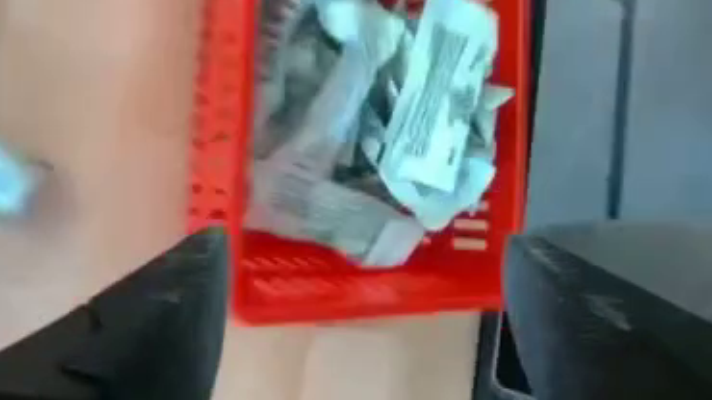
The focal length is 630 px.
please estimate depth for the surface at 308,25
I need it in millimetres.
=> 179
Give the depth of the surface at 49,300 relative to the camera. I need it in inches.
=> 7.0
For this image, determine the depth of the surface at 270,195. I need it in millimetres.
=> 191
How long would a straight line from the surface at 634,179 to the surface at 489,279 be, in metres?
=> 2.104
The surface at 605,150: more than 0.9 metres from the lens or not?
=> Yes.
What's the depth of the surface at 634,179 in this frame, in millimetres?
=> 2129
